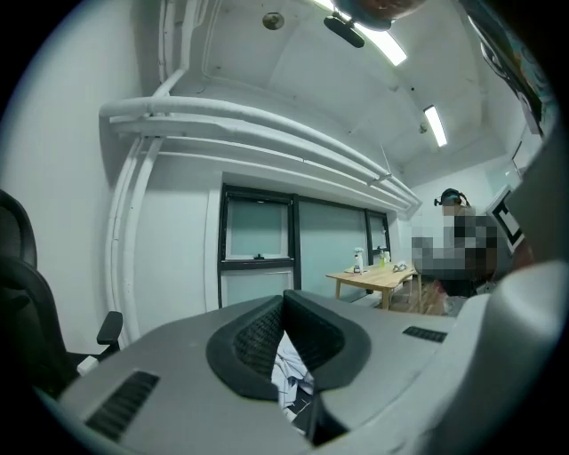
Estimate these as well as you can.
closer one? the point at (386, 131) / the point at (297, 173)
That would be the point at (297, 173).
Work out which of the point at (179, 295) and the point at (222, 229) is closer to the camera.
Should be the point at (179, 295).
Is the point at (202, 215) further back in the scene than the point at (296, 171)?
Nope.
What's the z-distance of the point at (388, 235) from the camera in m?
Depth: 2.70 m.
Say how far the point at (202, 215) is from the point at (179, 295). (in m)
~0.68 m
